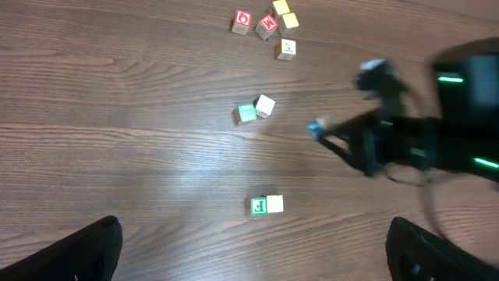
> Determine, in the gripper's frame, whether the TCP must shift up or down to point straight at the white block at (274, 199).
Move down.
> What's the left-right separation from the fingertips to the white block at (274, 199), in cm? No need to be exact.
I'd say 4cm right.
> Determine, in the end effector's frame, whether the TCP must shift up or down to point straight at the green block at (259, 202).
It's down.
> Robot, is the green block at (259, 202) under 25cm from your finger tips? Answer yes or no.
no
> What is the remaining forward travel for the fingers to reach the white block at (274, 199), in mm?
292mm in the pointing direction.
